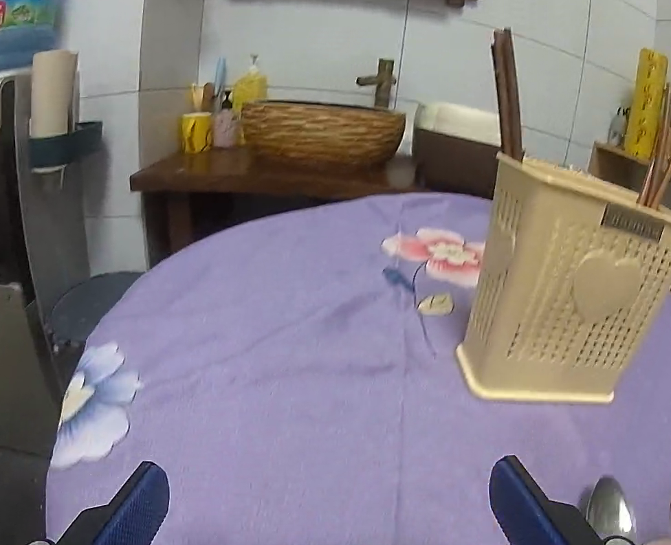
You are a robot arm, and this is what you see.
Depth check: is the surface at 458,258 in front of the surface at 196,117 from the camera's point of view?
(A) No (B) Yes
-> (B)
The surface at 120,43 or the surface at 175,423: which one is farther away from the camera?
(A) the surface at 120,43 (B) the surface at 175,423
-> (A)
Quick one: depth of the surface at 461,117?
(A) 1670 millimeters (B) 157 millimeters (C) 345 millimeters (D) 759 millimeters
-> (D)
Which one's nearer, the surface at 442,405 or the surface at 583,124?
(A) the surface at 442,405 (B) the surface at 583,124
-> (A)
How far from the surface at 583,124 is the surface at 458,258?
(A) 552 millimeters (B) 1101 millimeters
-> (B)
